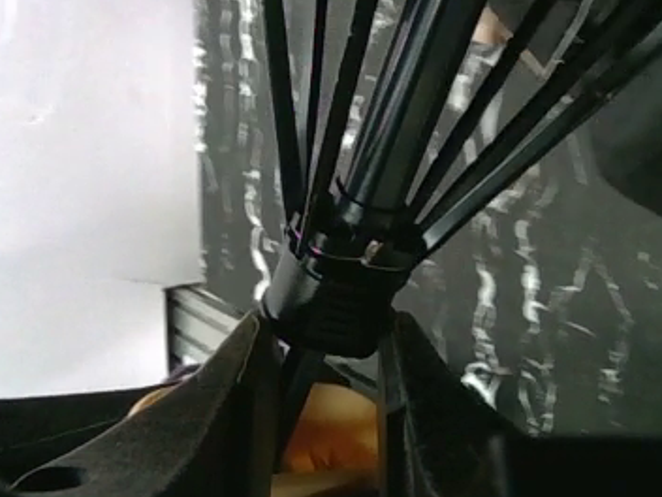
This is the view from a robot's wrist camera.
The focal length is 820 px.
* **Euclidean the point at [55, 200]–the shaft at [299, 371]:** 65.5 cm
* **nearer of the shaft at [299, 371] and the point at [194, 398]:** The point at [194, 398]
* **the point at [380, 200] depth:** 12.0 cm
